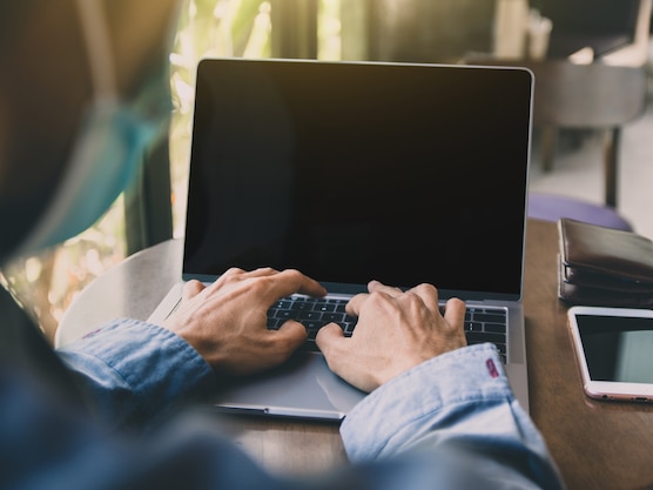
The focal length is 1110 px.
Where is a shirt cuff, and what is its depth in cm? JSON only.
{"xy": [437, 405], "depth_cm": 72.3}
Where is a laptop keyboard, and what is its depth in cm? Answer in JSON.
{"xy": [337, 313], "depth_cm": 94.3}
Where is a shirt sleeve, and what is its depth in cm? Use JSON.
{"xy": [136, 371], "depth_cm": 78.7}
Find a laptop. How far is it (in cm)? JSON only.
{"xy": [361, 200], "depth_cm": 99.5}
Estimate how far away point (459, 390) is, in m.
0.727
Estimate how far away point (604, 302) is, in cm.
99.3
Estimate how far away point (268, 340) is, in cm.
86.0
